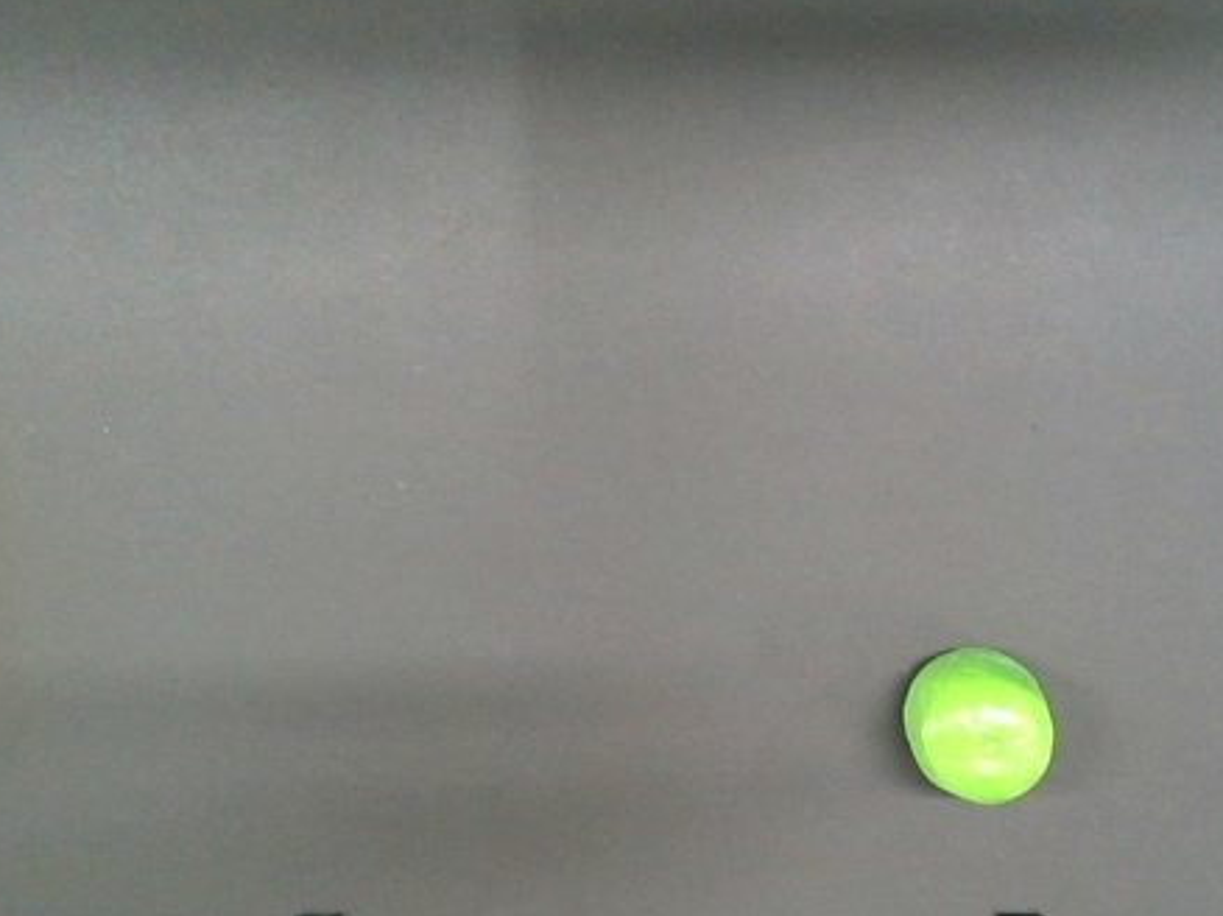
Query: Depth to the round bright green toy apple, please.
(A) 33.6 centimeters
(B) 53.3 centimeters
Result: (B)
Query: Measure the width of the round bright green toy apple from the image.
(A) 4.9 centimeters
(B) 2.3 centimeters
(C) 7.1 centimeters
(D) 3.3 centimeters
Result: (C)
